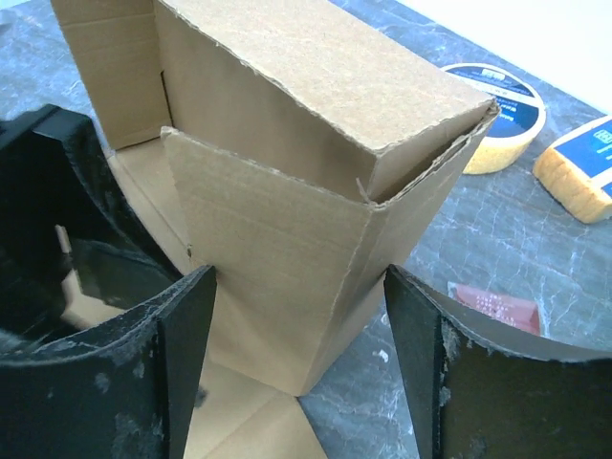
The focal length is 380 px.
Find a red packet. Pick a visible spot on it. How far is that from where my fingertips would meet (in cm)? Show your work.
Where the fingertips would meet: pixel (298, 276), depth ≈ 14.9 cm
Red packet: pixel (519, 313), depth ≈ 26.1 cm
Ahead = object depth − fingertip depth = 26.1 − 14.9 = 11.2 cm
Right of the fingertips ≈ 15.4 cm
Down from the fingertips ≈ 4.0 cm
Total distance = √(ahead² + right² + down²) = √(11.2² + 15.4² + 4.0²) = 19.5 cm
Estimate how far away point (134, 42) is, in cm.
26.0
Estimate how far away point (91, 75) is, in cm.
26.8
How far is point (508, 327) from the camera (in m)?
0.089
